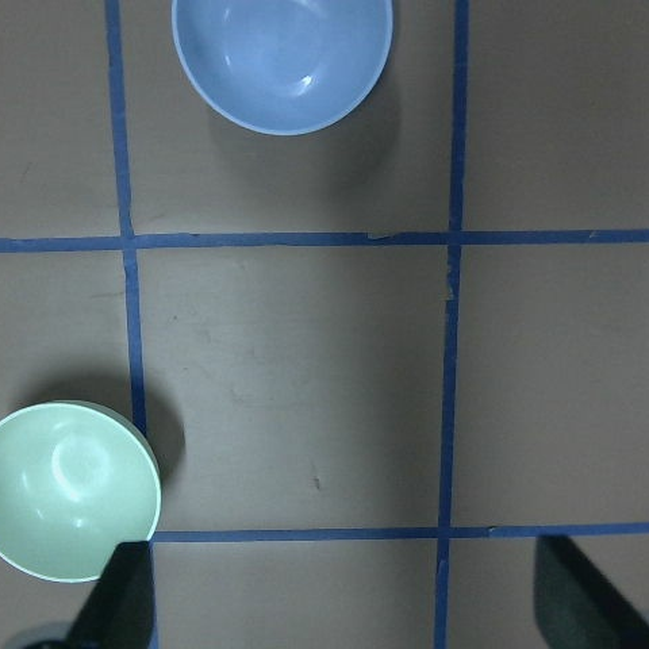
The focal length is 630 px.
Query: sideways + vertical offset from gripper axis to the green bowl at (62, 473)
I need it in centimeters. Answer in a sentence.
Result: It's 19 cm left and 9 cm down in the gripper's frame.
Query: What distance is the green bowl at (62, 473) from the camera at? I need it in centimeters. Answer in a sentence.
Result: It's roughly 49 cm from the lens.
